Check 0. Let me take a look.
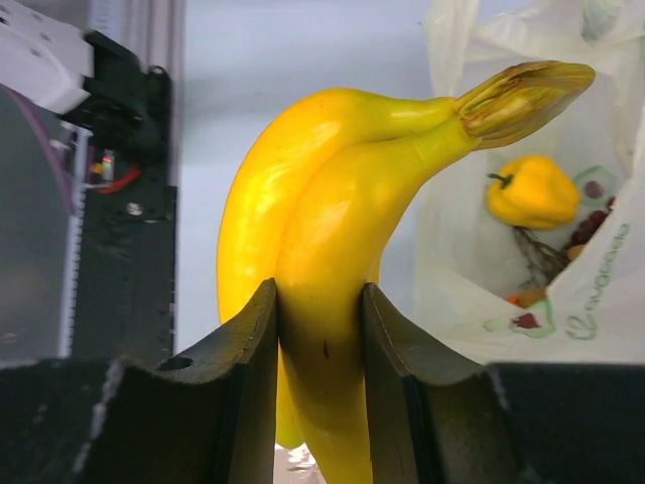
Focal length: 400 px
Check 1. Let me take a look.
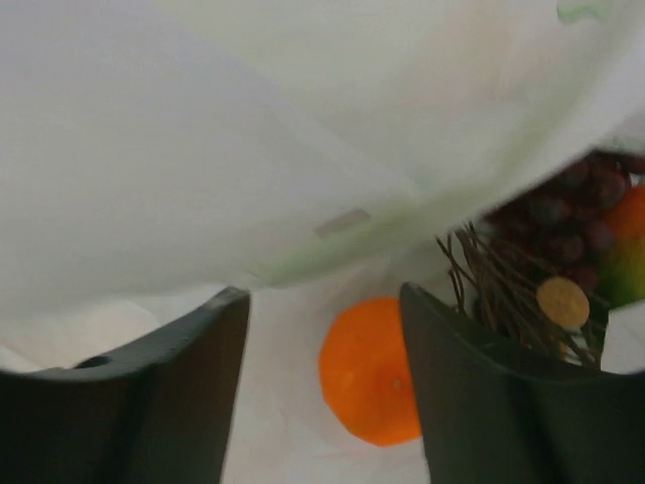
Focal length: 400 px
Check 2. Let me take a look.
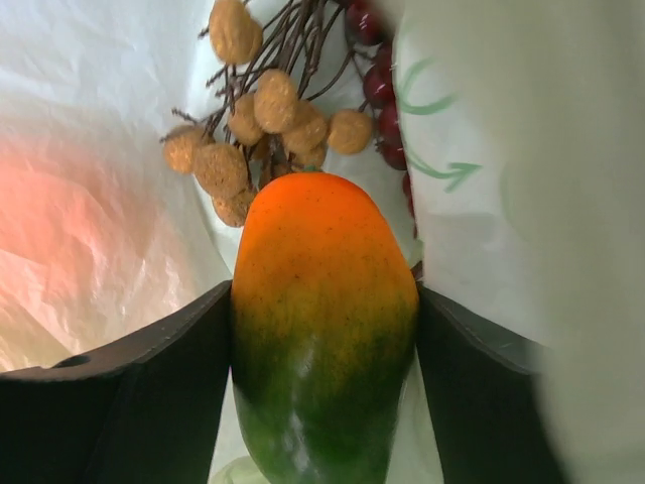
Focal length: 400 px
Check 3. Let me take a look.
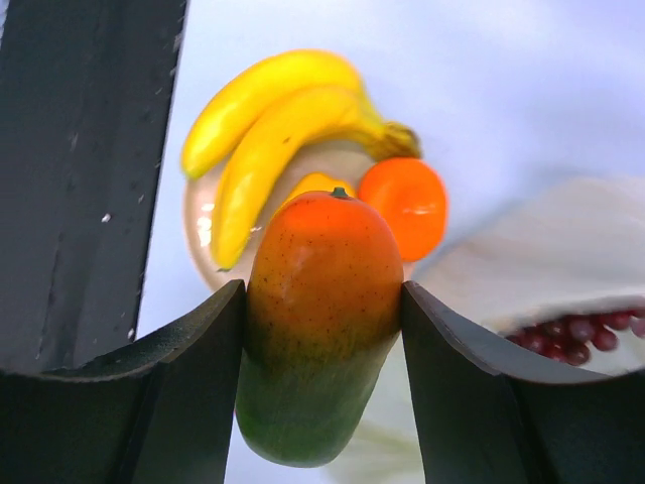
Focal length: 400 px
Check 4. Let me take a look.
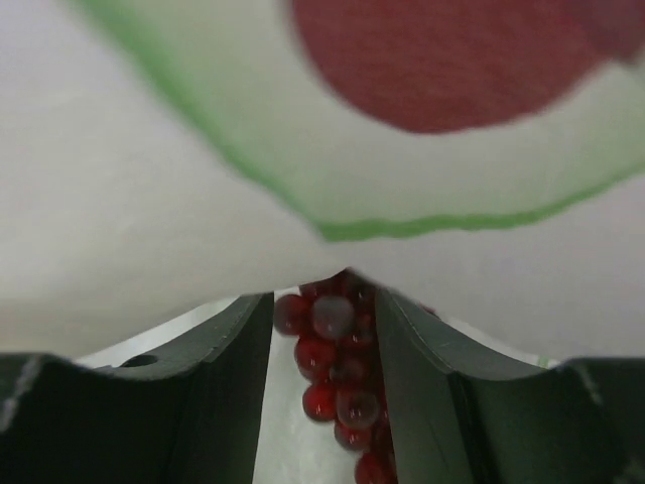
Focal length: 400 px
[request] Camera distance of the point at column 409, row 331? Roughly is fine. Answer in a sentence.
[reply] The point at column 409, row 331 appears at a camera distance of 94 mm.
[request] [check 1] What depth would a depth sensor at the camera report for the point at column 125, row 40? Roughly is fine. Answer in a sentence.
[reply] The z-distance from the camera to the point at column 125, row 40 is 244 mm.
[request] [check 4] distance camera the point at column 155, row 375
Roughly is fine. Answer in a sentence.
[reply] The z-distance from the camera to the point at column 155, row 375 is 64 mm.
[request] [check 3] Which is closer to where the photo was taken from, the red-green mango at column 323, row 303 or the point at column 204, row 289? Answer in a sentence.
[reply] Between the point at column 204, row 289 and the red-green mango at column 323, row 303, the nearer to the camera turns out to be the red-green mango at column 323, row 303.
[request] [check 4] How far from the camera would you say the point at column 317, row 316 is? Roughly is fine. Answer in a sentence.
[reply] Looking through the camera, the point at column 317, row 316 is about 173 mm away.
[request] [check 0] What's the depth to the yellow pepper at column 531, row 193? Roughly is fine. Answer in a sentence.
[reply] Seen from the camera, the yellow pepper at column 531, row 193 lies at a depth of 428 mm.
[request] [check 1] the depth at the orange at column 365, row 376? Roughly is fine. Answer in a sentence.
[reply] The orange at column 365, row 376 appears at a camera distance of 201 mm.
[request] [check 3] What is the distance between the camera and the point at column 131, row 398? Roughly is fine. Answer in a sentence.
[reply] The scene depth at the point at column 131, row 398 is 62 mm.
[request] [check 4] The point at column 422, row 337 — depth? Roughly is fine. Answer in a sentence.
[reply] As far as I can tell, the point at column 422, row 337 is 90 mm from the camera.
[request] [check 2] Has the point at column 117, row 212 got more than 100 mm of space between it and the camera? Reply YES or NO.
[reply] YES
